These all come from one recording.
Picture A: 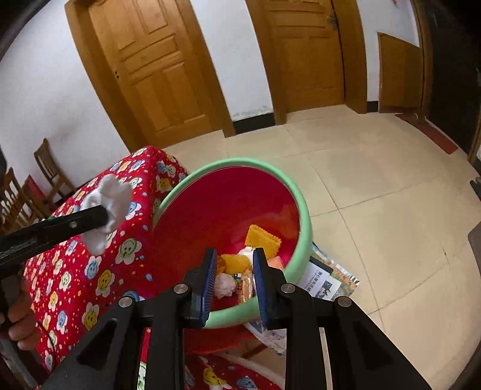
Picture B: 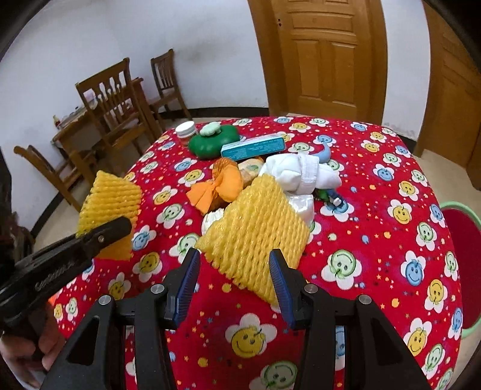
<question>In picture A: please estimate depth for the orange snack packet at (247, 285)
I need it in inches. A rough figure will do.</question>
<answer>14</answer>
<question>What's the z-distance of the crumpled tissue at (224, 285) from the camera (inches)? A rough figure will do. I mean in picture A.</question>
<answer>14</answer>
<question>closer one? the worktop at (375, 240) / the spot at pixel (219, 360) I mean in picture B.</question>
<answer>spot at pixel (219, 360)</answer>
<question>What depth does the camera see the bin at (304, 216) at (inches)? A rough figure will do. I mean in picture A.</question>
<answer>8</answer>
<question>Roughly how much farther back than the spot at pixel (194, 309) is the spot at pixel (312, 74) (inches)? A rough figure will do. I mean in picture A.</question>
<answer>49</answer>
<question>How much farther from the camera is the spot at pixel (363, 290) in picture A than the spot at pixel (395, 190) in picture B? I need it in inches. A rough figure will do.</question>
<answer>14</answer>
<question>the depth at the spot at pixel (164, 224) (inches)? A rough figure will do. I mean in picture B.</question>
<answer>9</answer>
